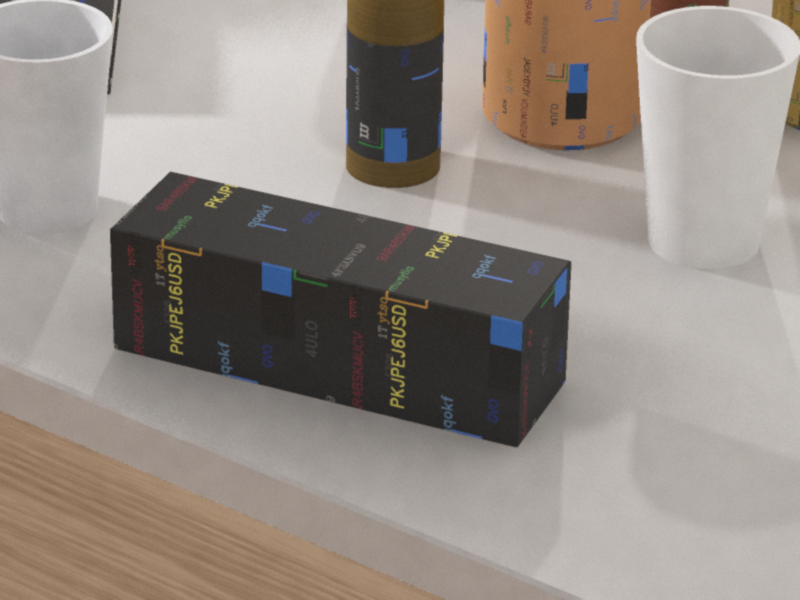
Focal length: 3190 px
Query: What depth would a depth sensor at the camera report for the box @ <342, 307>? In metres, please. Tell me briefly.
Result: Approximately 1.43 m.
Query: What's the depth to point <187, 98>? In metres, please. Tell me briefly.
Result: Roughly 1.72 m from the viewpoint.
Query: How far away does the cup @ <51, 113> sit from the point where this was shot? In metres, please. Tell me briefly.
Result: Close to 1.54 m.
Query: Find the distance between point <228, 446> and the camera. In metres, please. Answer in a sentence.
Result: Point <228, 446> sits about 1.42 m away.
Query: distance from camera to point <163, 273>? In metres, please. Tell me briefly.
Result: 1.46 m, roughly.
